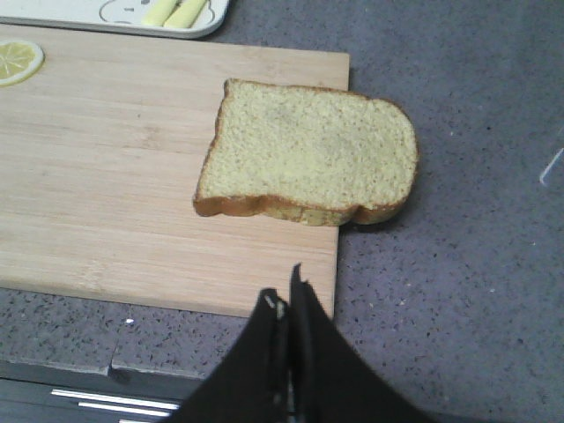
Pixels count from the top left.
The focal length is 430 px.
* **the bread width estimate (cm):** 13.9
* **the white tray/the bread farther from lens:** white tray
